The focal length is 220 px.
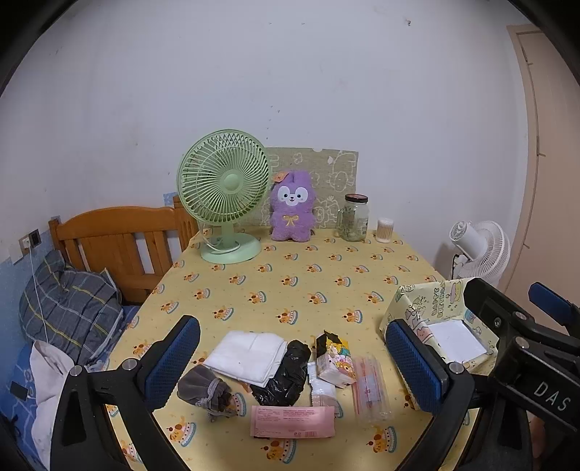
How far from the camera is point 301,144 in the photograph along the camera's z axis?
654mm

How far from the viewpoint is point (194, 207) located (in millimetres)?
433

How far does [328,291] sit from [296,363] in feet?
0.72

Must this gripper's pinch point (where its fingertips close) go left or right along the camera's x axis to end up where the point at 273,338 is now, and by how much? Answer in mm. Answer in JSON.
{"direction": "left", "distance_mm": 23}

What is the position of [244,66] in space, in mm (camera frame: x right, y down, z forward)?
(-155, -604, 521)

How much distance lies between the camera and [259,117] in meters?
0.61

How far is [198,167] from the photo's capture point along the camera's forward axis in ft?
1.30

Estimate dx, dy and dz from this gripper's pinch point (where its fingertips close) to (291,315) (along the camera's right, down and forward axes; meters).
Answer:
(-0.001, 0.074, 0.254)

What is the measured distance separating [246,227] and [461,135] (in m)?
0.95

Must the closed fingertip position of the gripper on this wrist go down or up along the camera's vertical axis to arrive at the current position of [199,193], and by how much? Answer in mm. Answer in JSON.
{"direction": "up", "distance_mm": 157}

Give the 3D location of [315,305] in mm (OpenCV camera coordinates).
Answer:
(44, 97, 409)

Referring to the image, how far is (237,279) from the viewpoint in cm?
48.3

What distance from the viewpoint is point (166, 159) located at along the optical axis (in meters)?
0.64

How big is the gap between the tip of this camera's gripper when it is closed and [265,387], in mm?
155

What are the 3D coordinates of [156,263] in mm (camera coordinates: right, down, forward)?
(-544, 39, 775)

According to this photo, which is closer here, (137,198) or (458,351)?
(458,351)

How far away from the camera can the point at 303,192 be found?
0.65m

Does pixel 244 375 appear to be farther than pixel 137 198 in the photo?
No

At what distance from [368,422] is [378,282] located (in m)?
0.32

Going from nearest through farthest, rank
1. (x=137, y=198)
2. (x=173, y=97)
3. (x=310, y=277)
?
1. (x=310, y=277)
2. (x=173, y=97)
3. (x=137, y=198)

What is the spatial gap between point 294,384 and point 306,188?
1.817ft

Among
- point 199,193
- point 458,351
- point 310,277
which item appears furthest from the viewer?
point 310,277

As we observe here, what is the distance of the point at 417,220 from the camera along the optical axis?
2.558ft

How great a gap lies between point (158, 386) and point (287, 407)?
19.6cm

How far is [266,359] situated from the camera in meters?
0.24

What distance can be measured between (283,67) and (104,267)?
109.4cm

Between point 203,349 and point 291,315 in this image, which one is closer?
point 203,349
